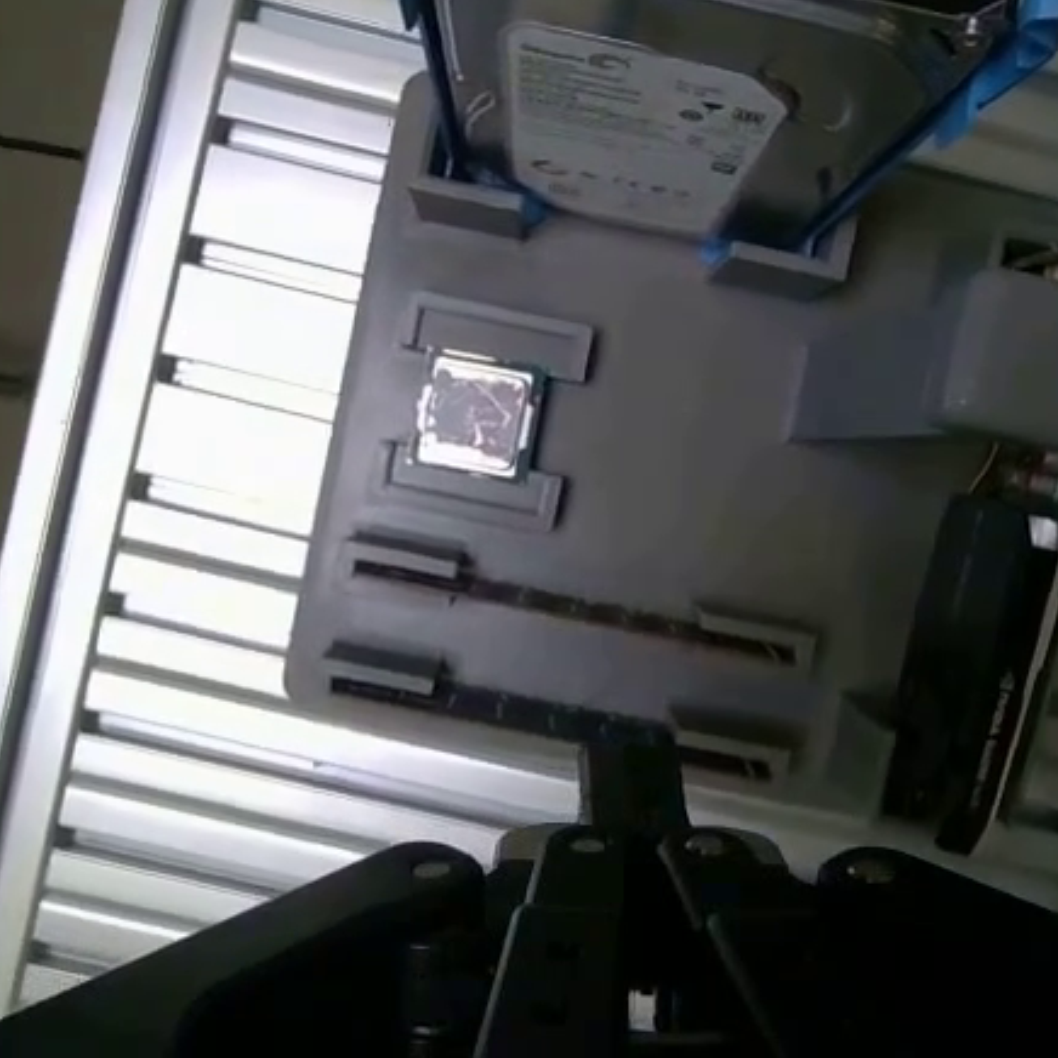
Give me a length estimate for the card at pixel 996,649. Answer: roughly 8.7 centimeters
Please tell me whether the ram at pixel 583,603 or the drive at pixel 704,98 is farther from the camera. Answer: the ram
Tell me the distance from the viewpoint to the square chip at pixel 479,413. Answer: roughly 29.4 centimeters
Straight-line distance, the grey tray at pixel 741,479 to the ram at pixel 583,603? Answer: roughly 6.4 centimeters
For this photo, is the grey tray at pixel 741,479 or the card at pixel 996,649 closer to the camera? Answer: the card
